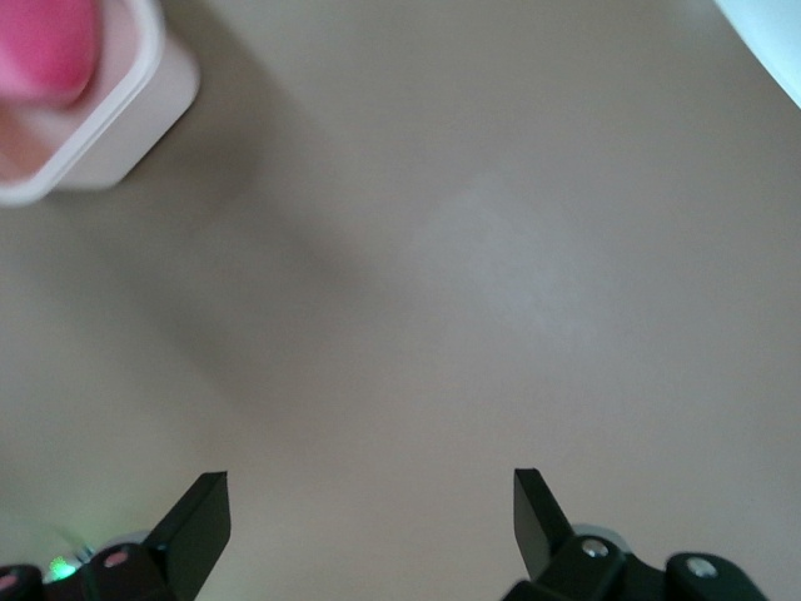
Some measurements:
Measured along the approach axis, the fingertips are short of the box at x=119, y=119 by 29.6 centimeters.
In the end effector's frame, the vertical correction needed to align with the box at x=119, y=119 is 19.2 centimeters up.
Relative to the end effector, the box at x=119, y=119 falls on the left.
